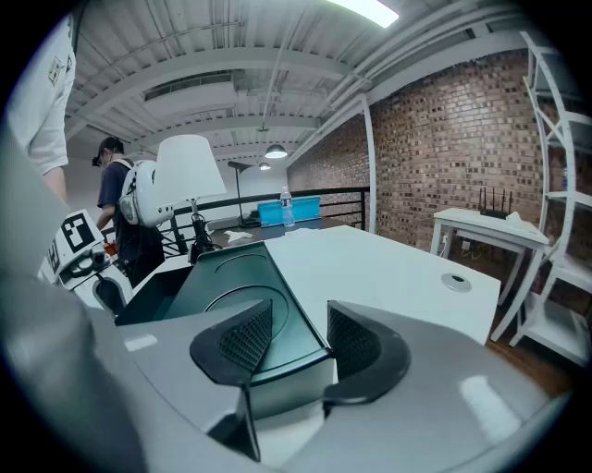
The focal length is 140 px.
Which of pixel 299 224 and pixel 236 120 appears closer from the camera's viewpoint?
pixel 299 224

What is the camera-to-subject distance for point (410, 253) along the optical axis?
1.076ft

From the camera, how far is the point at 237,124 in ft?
9.535

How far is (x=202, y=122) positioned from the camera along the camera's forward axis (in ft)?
8.622

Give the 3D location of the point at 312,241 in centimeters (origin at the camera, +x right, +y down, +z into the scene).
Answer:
(5.7, 2.6, 50.7)

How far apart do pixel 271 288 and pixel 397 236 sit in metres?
2.451

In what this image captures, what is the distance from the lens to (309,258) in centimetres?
38.9

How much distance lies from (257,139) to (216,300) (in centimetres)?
547.5

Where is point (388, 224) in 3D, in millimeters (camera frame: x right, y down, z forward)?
(1539, -177, 2104)

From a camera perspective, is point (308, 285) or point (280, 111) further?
point (280, 111)

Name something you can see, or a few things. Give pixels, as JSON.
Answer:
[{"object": "person", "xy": [116, 199]}]

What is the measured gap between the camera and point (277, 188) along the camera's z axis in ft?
17.222

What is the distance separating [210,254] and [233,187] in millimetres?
5455

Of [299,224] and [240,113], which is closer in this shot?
[299,224]

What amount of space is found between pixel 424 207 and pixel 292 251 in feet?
6.705

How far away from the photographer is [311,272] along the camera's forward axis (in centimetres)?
32.4

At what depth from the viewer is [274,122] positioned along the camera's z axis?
10.275 ft

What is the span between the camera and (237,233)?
779 millimetres
